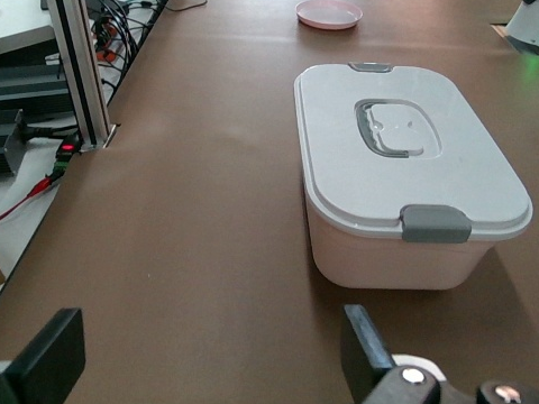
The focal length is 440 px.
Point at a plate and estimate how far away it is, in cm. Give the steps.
Pixel: (331, 15)
Endpoints: (298, 14), (362, 14)
Size in the image = 362 − 298 = 64 px
Physical size ≈ 17.5 cm
Depth = focal length × physical size ÷ size in the image = 440 × 17.5 ÷ 64 = 120.3 cm
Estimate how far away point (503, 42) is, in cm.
112.8
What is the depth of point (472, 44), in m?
1.111
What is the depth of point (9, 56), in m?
0.865
